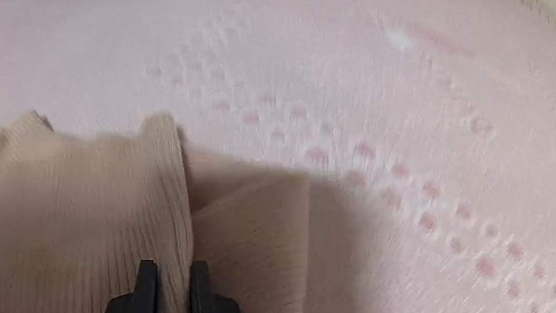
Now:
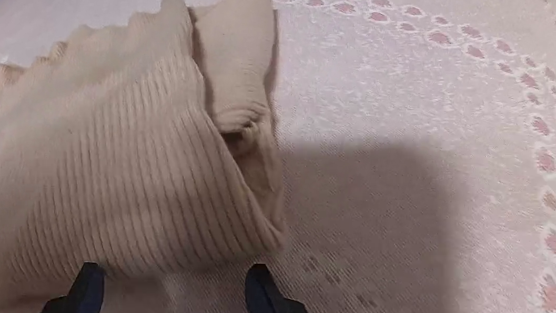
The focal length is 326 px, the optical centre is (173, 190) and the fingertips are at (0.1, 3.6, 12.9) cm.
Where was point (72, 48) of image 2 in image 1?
[12, 159]
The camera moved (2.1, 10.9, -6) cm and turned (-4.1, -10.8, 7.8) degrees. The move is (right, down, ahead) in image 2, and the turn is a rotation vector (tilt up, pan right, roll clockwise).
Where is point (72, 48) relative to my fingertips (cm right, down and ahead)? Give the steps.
Match in image 1: (12, 159)
Lens distortion: too large to triangulate
Depth by eye ~ 27.7 cm
Right of the camera ~ -9.6 cm
Down from the camera ~ -13.5 cm
Offset = (right, down, depth) - fingertips = (-9.6, -13.5, 27.7) - (0.1, 3.6, 12.9) = (-9.7, -17.1, 14.8) cm
Between the fingers? no
